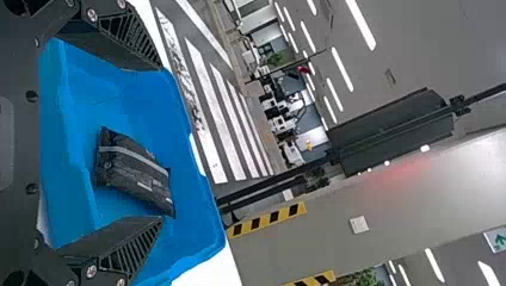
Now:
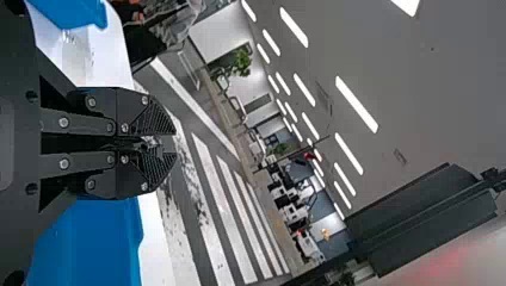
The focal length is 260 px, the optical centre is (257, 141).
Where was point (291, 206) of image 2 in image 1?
[280, 118]
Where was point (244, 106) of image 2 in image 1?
[238, 8]
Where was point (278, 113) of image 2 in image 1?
[275, 19]
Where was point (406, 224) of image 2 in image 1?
[377, 137]
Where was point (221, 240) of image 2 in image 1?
[215, 143]
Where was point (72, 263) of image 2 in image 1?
[151, 142]
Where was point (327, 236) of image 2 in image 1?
[310, 147]
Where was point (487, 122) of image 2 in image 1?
[479, 48]
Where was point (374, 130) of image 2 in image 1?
[371, 47]
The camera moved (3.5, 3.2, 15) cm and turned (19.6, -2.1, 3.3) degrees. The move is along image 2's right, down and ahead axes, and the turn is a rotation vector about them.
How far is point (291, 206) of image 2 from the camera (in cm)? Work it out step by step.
Same point in image 1: (280, 118)
Lens distortion: small
Without the rotation = (280, 118) rotated by (-19.6, 2.1, -3.3) degrees = (292, 207)
Shift in x = 292 - 291 = 1 px, too small to triangulate
Estimated depth ≈ 913.9 cm
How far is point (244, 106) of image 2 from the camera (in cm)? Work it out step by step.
Same point in image 1: (238, 8)
Lens distortion: small
Without the rotation = (238, 8) rotated by (-19.6, 2.1, -3.3) degrees = (245, 108)
Shift in y = 108 - 106 = 2 px, too small to triangulate
Estimated depth ≈ 752.4 cm
